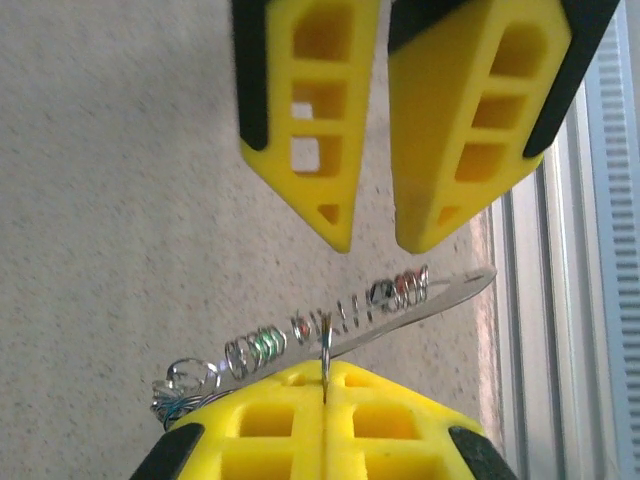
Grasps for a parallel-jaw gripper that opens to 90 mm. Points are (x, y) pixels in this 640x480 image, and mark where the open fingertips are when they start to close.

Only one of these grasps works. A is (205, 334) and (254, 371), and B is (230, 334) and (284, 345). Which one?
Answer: A

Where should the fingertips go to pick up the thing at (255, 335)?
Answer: [[232, 325], [249, 368]]

